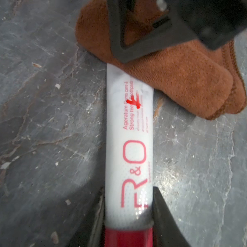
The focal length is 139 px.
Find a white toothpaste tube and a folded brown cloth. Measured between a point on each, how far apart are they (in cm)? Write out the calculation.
White toothpaste tube: at (128, 139), depth ≈ 9.1 cm
Folded brown cloth: at (174, 70), depth ≈ 11.0 cm
Difference across the image ≈ 6.1 cm
Depth difference = 11.0 - 9.1 = 1.9 cm
Total distance = √(difference across the image² + depth difference²) = √(6.1² + 1.9²) = 6.4 cm
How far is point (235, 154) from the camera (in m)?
0.136
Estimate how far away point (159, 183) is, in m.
0.110
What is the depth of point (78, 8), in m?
0.145
